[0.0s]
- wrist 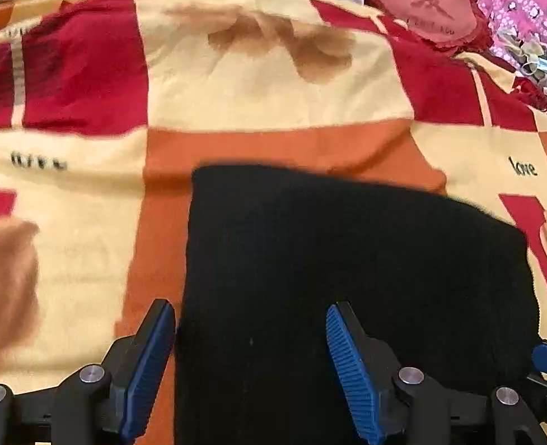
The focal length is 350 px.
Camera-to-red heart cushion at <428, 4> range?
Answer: 726 millimeters
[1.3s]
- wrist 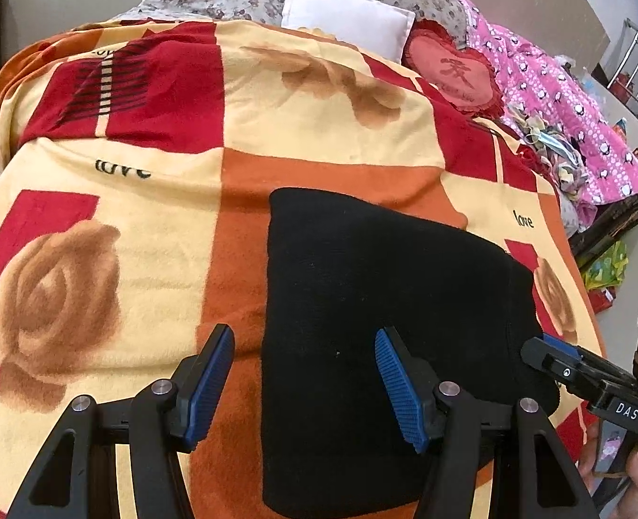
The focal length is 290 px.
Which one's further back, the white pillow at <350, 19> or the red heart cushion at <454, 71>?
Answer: the red heart cushion
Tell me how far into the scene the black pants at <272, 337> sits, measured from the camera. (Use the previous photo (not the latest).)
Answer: 122 millimeters
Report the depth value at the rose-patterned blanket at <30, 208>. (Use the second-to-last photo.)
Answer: 184 millimeters
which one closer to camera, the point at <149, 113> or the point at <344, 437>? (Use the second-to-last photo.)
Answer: the point at <344, 437>
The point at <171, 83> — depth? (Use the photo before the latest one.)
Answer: 274 millimeters
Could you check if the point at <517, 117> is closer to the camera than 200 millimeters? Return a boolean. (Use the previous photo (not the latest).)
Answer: false
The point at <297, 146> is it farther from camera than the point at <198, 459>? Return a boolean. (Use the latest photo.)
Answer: true
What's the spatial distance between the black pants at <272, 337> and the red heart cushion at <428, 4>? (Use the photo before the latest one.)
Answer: 968 millimeters
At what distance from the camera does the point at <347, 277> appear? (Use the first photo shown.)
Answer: 138 millimeters
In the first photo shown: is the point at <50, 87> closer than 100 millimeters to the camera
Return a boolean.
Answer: false
